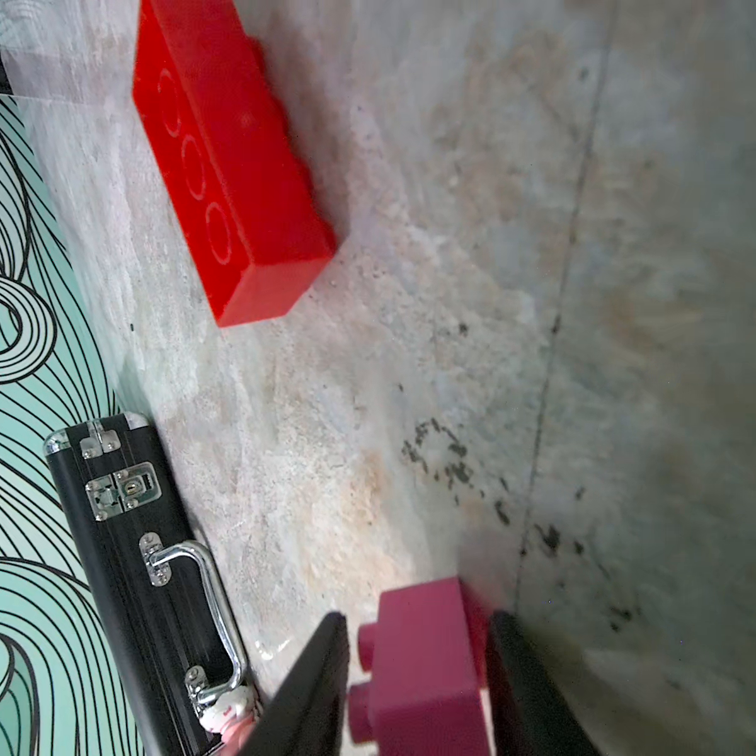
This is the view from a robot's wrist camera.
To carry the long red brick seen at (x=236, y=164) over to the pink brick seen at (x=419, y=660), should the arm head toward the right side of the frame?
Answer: yes
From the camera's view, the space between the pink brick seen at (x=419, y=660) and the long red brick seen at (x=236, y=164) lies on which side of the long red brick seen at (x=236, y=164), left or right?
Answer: right
